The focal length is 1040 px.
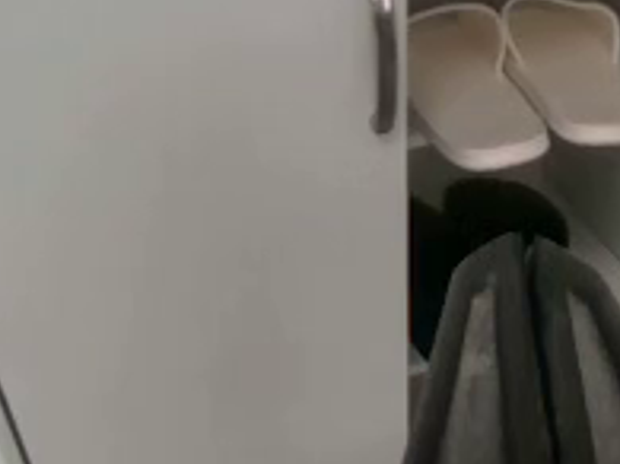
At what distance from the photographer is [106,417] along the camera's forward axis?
603 mm

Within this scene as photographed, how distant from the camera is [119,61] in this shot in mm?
482

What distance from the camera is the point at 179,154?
1.707ft

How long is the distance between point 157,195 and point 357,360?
19.1 cm

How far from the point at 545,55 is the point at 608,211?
0.232m

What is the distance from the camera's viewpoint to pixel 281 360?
62.9 centimetres

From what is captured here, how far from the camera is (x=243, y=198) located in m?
0.549

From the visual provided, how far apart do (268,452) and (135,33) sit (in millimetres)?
307

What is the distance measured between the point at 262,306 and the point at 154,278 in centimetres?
7.0

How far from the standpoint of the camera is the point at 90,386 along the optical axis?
0.583 meters

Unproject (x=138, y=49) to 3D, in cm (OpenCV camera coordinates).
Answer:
(-7.4, -8.0, 48.2)

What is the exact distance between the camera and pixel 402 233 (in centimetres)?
60.5

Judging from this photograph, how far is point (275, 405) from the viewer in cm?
65.1

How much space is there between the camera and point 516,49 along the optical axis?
2.260 feet

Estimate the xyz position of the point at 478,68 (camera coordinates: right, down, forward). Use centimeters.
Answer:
(11.0, -10.6, 67.8)

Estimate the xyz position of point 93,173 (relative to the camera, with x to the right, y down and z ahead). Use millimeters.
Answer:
(-99, -26, 508)
